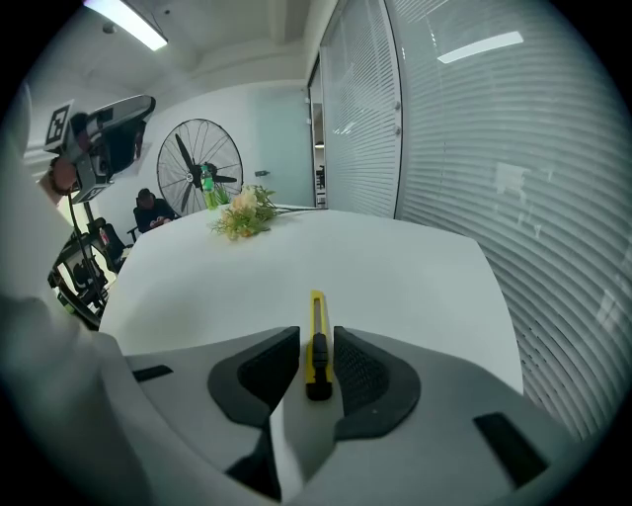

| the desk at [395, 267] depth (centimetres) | 17 |
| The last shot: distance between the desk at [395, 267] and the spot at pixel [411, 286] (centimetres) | 4 |
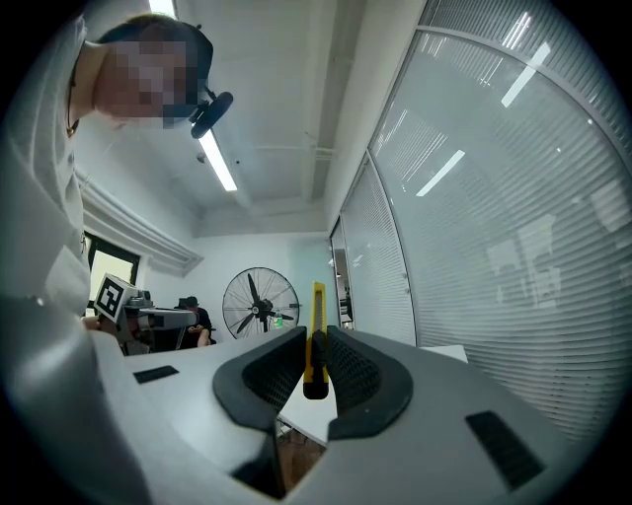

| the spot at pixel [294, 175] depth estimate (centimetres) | 297 |
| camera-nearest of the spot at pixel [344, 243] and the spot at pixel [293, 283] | spot at pixel [344, 243] |
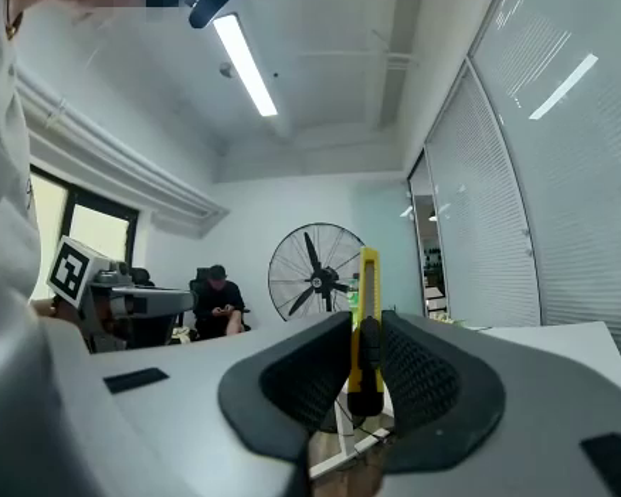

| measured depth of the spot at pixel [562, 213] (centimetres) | 46 |
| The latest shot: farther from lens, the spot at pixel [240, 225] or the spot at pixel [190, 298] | spot at pixel [240, 225] |
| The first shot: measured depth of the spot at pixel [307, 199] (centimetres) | 252 |
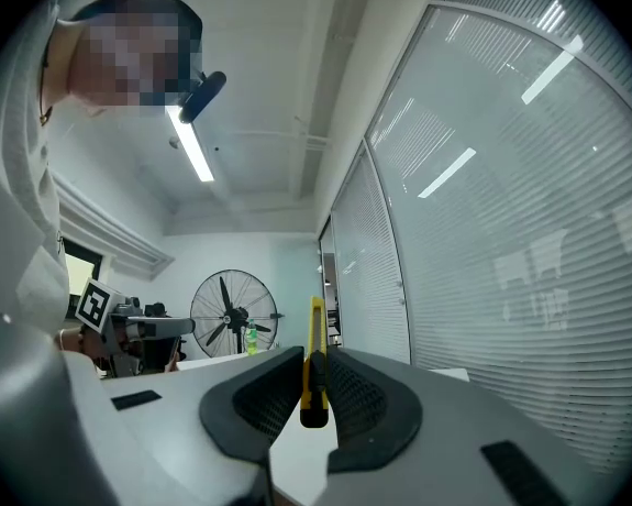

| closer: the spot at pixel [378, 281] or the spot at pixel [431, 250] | spot at pixel [431, 250] |
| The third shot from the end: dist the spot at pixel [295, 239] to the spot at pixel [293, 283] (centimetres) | 95 |
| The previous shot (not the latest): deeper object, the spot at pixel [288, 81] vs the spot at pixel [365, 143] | spot at pixel [365, 143] |
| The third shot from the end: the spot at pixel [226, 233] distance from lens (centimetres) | 309 |
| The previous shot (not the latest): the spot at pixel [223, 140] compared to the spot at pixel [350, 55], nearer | spot at pixel [350, 55] |
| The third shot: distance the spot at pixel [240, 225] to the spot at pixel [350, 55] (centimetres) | 285 |
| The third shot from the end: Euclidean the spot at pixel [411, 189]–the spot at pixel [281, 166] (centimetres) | 264 |
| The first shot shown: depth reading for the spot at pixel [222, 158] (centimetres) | 80 |
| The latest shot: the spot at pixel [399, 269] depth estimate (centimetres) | 88 |
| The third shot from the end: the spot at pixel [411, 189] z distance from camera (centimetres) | 80 |
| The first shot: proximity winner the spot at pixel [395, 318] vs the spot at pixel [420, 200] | spot at pixel [395, 318] |
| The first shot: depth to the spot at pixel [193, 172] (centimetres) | 79 |
